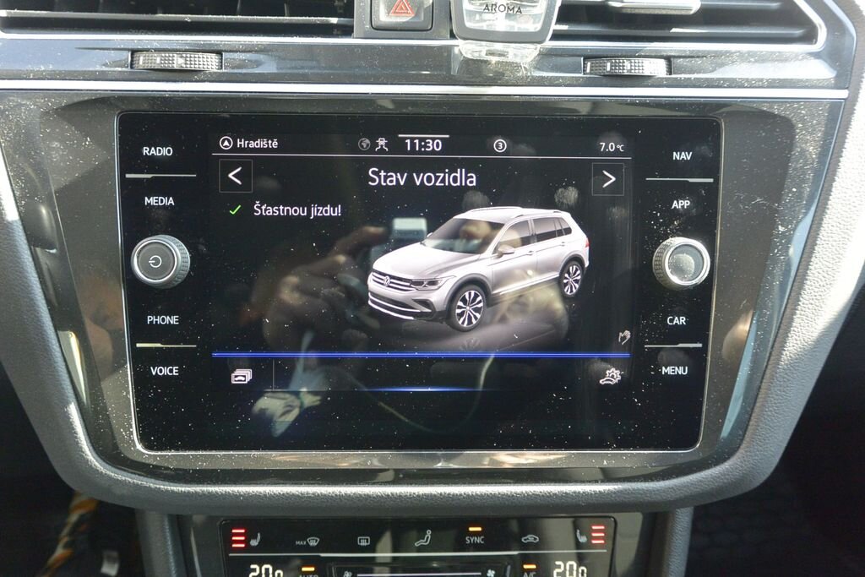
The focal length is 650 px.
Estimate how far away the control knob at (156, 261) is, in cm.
25.7
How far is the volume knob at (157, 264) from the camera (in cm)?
25.7
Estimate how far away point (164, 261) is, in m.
0.25
